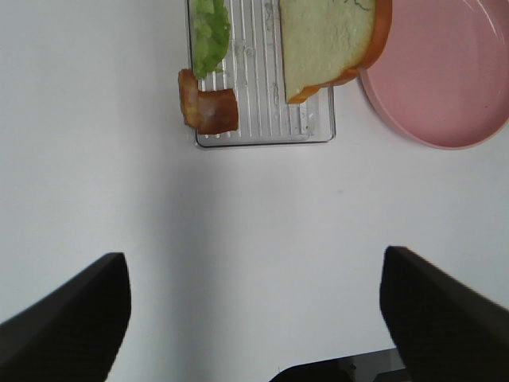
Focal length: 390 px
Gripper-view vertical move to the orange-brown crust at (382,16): up
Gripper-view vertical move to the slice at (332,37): up
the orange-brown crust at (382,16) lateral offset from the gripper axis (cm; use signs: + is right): 9.7
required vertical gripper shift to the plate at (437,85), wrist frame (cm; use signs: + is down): -0.6
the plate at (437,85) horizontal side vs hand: right
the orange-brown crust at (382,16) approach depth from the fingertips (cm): 20.4
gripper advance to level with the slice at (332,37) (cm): 24.5
